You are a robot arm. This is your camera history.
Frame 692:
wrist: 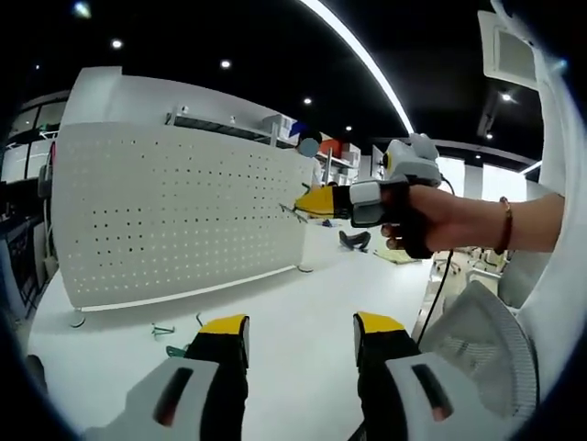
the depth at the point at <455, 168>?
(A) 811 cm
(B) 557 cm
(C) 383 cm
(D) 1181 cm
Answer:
C
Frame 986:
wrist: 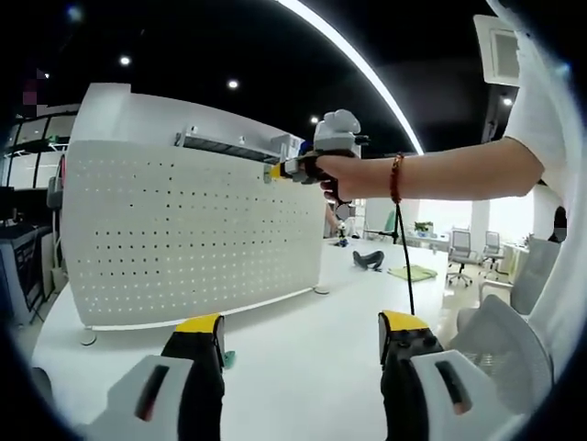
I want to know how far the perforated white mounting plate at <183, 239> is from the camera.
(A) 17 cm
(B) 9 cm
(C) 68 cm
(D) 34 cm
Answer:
D
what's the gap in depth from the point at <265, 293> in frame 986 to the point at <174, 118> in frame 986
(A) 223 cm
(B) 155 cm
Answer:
B
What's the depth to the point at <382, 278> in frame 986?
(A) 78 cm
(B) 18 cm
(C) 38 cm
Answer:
A
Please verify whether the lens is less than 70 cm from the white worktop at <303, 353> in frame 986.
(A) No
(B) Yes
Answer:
B
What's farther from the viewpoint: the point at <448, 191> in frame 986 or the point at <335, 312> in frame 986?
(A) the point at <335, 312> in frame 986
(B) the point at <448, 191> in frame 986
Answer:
A
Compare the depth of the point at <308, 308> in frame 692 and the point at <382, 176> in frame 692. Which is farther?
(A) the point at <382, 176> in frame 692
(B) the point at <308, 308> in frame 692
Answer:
A
